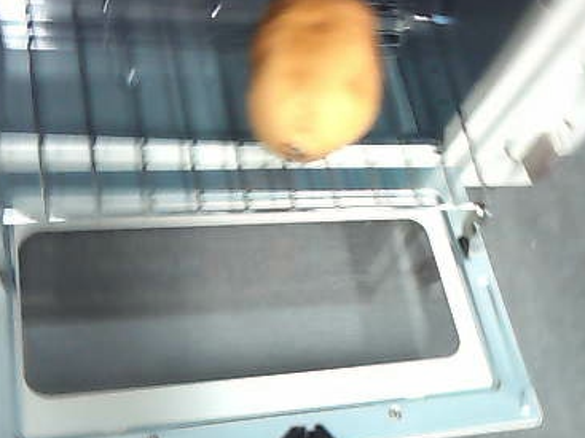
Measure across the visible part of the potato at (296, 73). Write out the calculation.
Physical span ≈ 6.3 cm
Opposite edges: (250, 69), (382, 83)
Apparent span = √((382 - 250)² + (83 - 69)²) = 133 px
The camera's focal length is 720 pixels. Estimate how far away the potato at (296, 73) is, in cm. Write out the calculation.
Depth = focal length × physical span / apparent span = 720 × 6.3 / 133 = 34.1 cm
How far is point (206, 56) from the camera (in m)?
0.421
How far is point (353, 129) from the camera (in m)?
0.340
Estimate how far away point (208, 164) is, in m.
0.404
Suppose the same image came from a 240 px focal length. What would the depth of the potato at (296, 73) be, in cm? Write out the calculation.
Depth = focal length × physical span / apparent span = 240 × 6.3 / 133 = 11.4 cm
